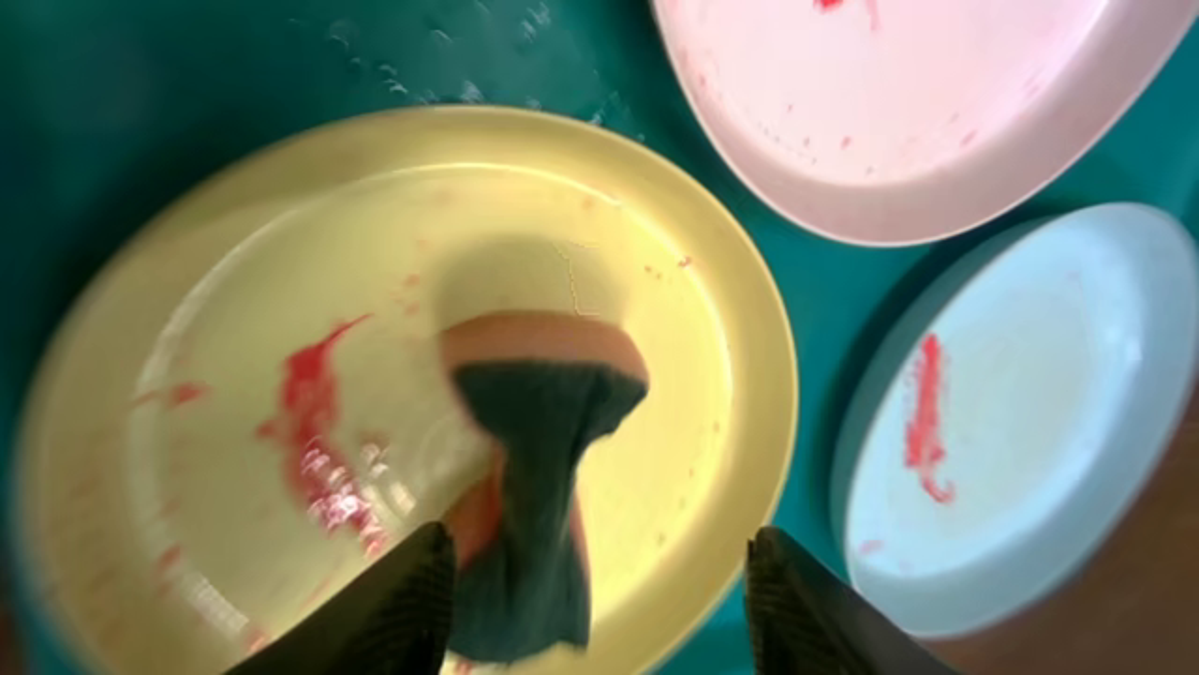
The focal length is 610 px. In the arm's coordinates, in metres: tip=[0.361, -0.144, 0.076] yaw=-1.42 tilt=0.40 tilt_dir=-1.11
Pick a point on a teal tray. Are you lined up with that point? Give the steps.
Teal tray: at (156, 85)
Spot straight below the gripper: (508, 407)
Offset right in the image ≈ -0.063 m
Offset up in the image ≈ 0.071 m
Image right, in the arm's axes = (cos(yaw), sin(yaw)) = (cos(-1.42), sin(-1.42)) = (0.150, -0.989)
Image up, in the arm's axes = (-sin(yaw), cos(yaw)) = (0.989, 0.150)
Move = offset right × image right + offset up × image up = -0.063 × (0.150, -0.989) + 0.071 × (0.989, 0.150) = (0.061, 0.073) m
New position = tip + move = (0.361, -0.144) + (0.061, 0.073) = (0.422, -0.071) m
Length of the move = √(0.061² + 0.073²) = 0.095 m
Lined up (within 0.02 m)? 0.095 ≥ 0.02, so no
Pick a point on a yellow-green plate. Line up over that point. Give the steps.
Yellow-green plate: at (431, 216)
Spot straight below the gripper: (508, 407)
Offset right in the image ≈ -0.011 m
Offset up in the image ≈ 0.042 m
Image right, in the arm's axes = (cos(yaw), sin(yaw)) = (cos(-1.42), sin(-1.42)) = (0.150, -0.989)
Image up, in the arm's axes = (-sin(yaw), cos(yaw)) = (0.989, 0.150)
Move = offset right × image right + offset up × image up = -0.011 × (0.150, -0.989) + 0.042 × (0.989, 0.150) = (0.040, 0.017) m
New position = tip + move = (0.361, -0.144) + (0.040, 0.017) = (0.401, -0.127) m
Length of the move = √(0.040² + 0.017²) = 0.043 m
Lined up before moving (within 0.02 m)? 0.043 ≥ 0.02, so no
